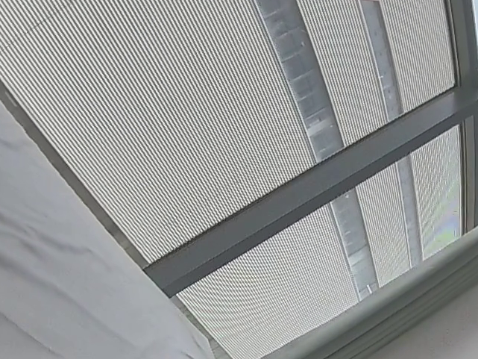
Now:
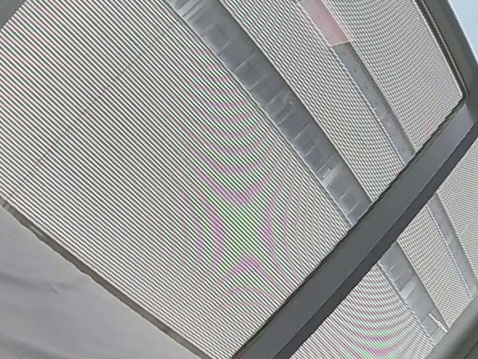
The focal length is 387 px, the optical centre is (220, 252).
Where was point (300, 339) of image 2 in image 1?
[225, 259]
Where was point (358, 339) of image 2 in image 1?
[281, 277]
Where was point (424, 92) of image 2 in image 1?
[423, 70]
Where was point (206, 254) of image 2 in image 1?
[158, 152]
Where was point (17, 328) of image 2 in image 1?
out of view
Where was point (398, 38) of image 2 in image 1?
[411, 6]
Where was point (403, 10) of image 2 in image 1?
out of view
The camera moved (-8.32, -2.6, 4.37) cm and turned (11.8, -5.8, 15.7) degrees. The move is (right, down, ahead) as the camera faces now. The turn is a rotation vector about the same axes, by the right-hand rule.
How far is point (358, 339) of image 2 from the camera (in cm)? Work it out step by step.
In image 1: (281, 277)
Lens distortion: too large to triangulate
Depth ≈ 159.5 cm
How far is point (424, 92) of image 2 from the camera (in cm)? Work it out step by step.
In image 1: (423, 70)
Lens distortion: too large to triangulate
Depth ≈ 146.6 cm
